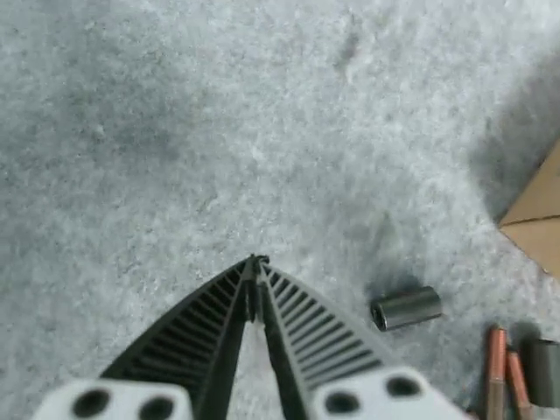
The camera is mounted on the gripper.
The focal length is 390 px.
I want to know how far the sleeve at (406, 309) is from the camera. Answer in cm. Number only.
20.3
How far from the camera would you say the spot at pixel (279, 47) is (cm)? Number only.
23.0
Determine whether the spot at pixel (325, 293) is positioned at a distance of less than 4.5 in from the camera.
no
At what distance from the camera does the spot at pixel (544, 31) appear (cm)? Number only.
25.2
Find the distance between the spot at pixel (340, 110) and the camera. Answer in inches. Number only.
8.9
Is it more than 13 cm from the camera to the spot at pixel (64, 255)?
yes
